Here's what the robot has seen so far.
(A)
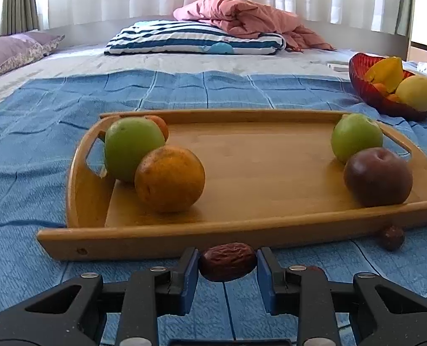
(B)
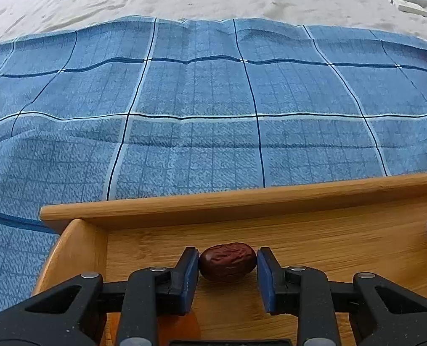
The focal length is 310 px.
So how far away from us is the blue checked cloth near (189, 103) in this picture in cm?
About 27.9 cm
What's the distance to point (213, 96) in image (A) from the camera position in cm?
About 55.3 cm
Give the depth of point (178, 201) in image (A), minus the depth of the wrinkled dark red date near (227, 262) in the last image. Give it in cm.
8.2 cm
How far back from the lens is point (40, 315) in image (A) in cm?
About 6.5 cm
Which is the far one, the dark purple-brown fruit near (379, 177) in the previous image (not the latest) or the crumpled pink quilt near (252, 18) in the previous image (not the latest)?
The crumpled pink quilt
